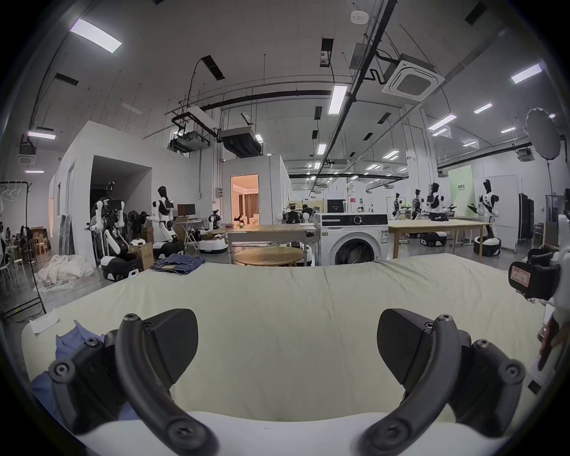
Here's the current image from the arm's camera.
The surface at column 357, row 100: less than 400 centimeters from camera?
No.
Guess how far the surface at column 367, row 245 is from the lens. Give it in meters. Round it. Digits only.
1.28
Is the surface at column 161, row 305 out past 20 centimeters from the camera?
Yes.
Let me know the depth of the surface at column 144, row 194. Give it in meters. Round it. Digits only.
3.62
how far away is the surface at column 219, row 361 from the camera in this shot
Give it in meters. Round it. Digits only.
0.26
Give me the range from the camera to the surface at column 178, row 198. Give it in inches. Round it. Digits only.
188
